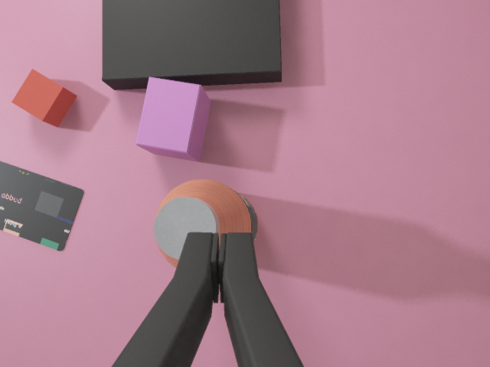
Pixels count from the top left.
fingers to the card how far
Roughly is fine.
=> 11 inches
What is the forward (approach-axis) distance from the jaw tips to the block at 44,99? Roughly is fine.
=> 8 inches
Do you know how far the fingertips are from the bottle? Roughly is fine.
=> 2 inches
Distance the end effector must still advance to draw level with the block at 174,119? Roughly is fine.
=> 7 inches
How far does the TCP still need to travel forward to reach the level of point 123,300? Roughly is fine.
=> 5 inches
How far left or right should I steer the arm to line up with the block at 44,99? Roughly is fine.
=> left: 6 inches
Which way, and how far, should the hand shift sideways to be centered on point 123,300? Roughly is fine.
=> left: 4 inches
